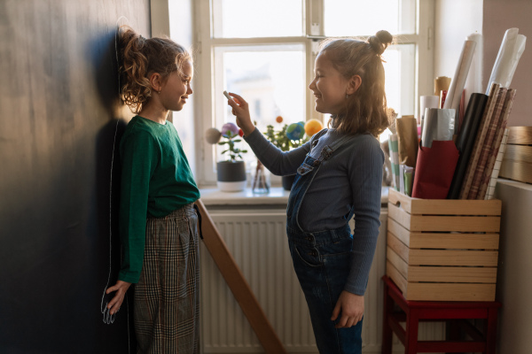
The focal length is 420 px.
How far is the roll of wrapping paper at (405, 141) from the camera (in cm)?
143.1
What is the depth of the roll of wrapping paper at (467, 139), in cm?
131.3
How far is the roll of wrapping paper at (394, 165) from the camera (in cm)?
151.0
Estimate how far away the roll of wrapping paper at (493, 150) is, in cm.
127.4
